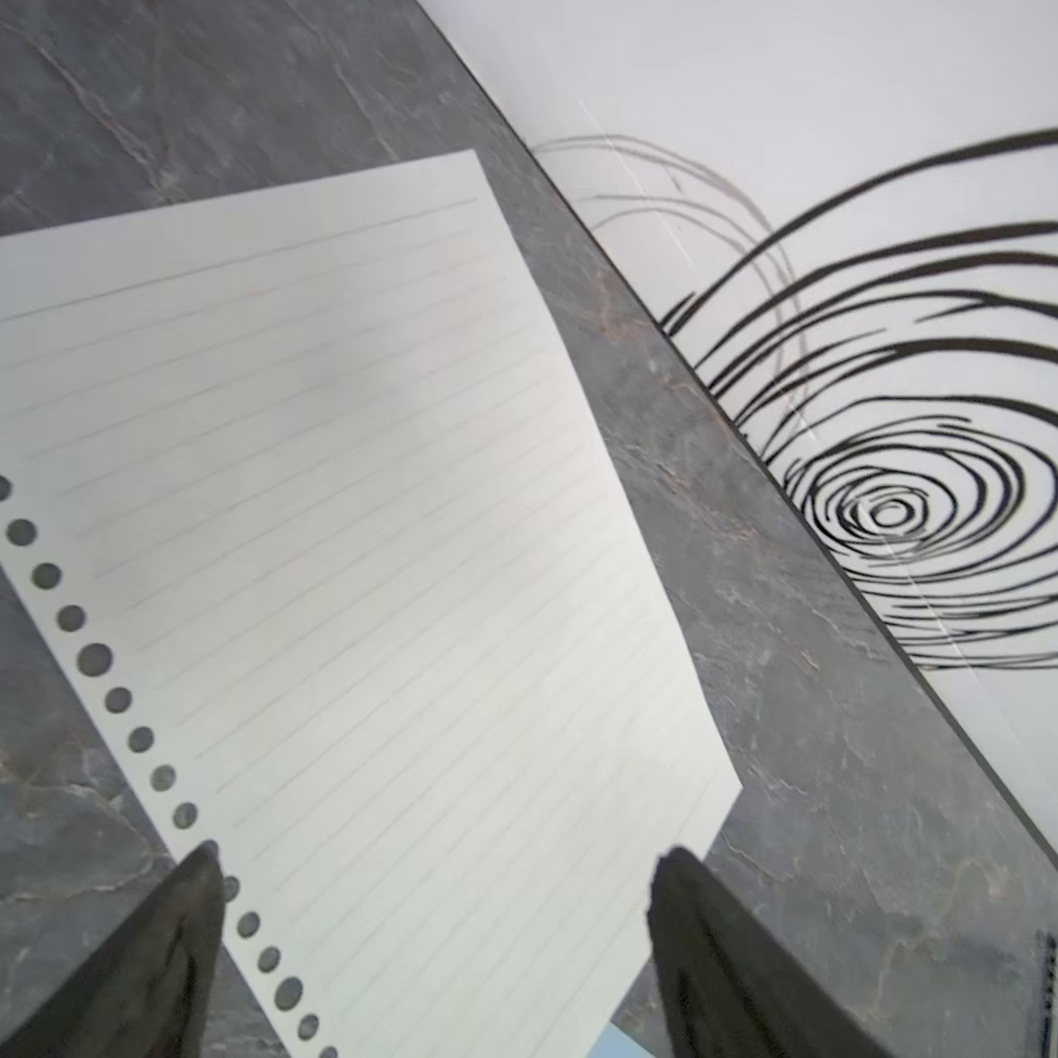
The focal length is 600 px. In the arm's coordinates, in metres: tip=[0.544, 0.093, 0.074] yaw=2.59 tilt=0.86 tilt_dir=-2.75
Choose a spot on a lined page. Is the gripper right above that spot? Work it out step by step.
Lined page: at (254, 417)
Going straight down, the gripper lands at: (297, 790)
Gap right in the image ≈ -0.016 m
Gap up in the image ≈ 0.085 m
Image right, in the arm's axes = (cos(yaw), sin(yaw)) = (cos(2.59), sin(2.59)) = (-0.852, 0.524)
Image up, in the arm's axes = (-sin(yaw), cos(yaw)) = (-0.524, -0.852)
Move = gap right × image right + gap up × image up = -0.016 × (-0.852, 0.524) + 0.085 × (-0.524, -0.852) = (-0.031, -0.081) m
Target = tip + move = (0.544, 0.093) + (-0.031, -0.081) = (0.513, 0.012) m
Distance to move = √((-0.031)² + (-0.081)²) = 0.087 m
Lined up (within 0.02 m)? 0.087 ≥ 0.02, so no
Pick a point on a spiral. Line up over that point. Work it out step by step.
Spiral: at (1013, 391)
Going straight down, the gripper lands at: (297, 790)
Gap right in the image ≈ 0.276 m
Gap up in the image ≈ 0.131 m
Image right, in the arm's axes = (cos(yaw), sin(yaw)) = (cos(2.59), sin(2.59)) = (-0.852, 0.524)
Image up, in the arm's axes = (-sin(yaw), cos(yaw)) = (-0.524, -0.852)
Move = gap right × image right + gap up × image up = 0.276 × (-0.852, 0.524) + 0.131 × (-0.524, -0.852) = (-0.304, 0.033) m
Target = tip + move = (0.544, 0.093) + (-0.304, 0.033) = (0.240, 0.126) m
Distance to move = √((-0.304)² + 0.033²) = 0.306 m
Lined up to begin with (within 0.02 m)? 0.306 ≥ 0.02, so no
